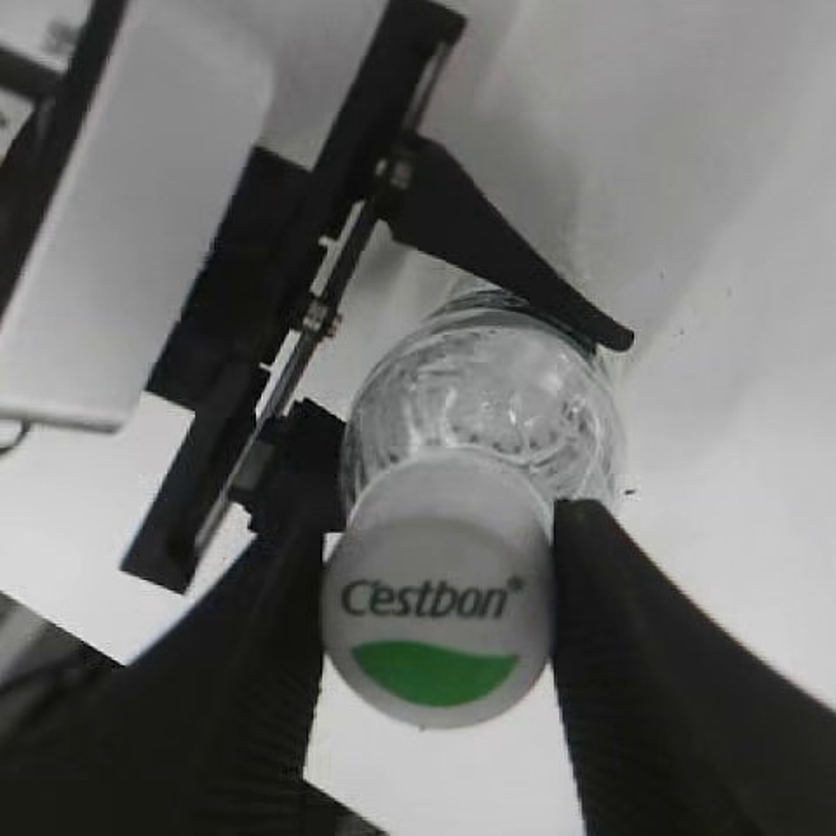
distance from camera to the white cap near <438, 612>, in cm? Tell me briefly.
Roughly 10.1 cm from the viewpoint.
